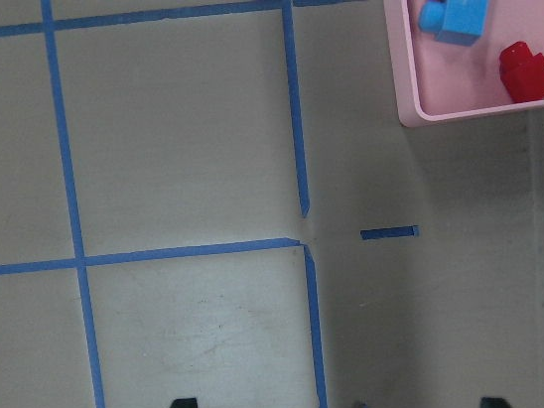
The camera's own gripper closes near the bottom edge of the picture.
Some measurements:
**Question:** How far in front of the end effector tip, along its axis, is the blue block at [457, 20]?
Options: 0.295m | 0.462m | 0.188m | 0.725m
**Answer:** 0.295m

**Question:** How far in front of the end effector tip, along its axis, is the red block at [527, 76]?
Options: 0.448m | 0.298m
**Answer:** 0.298m

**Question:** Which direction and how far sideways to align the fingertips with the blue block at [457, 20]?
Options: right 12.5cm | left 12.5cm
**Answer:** right 12.5cm

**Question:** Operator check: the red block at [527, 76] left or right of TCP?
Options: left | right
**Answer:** right

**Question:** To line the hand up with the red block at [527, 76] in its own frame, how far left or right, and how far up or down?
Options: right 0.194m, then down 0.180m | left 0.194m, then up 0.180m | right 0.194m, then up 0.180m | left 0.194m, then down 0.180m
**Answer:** right 0.194m, then up 0.180m

